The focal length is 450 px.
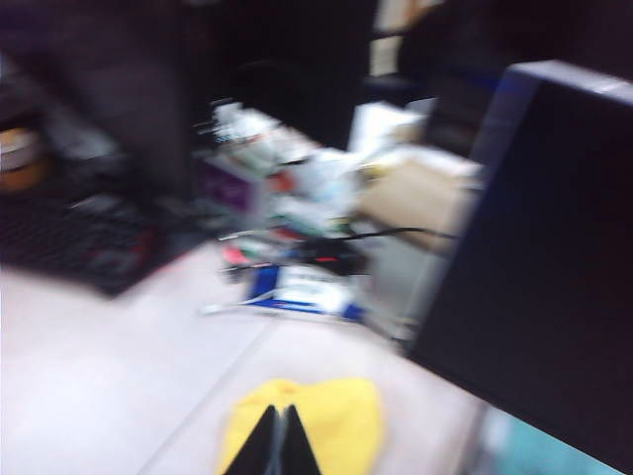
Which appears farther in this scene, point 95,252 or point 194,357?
point 95,252

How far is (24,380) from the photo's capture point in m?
0.61

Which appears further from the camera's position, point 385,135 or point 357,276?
point 385,135

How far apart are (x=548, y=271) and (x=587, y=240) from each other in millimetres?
39

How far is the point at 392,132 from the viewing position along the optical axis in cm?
103.9

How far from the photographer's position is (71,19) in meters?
0.53

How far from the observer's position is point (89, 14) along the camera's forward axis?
50.5cm

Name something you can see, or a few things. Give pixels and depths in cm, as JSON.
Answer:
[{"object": "rag", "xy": [336, 426], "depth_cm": 57.5}]

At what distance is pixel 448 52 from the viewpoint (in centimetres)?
64.1

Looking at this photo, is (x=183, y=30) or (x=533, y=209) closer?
(x=533, y=209)

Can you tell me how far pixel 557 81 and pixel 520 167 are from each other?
59 mm

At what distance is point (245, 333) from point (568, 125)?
548mm

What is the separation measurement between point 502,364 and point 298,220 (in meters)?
0.46

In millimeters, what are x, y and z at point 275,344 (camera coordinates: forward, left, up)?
(692, 72, -167)

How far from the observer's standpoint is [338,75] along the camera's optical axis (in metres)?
0.60

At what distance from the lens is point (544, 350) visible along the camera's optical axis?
0.39 m

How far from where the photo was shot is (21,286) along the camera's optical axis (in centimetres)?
72.2

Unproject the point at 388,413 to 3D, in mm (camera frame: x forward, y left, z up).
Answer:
(631, -92, -248)
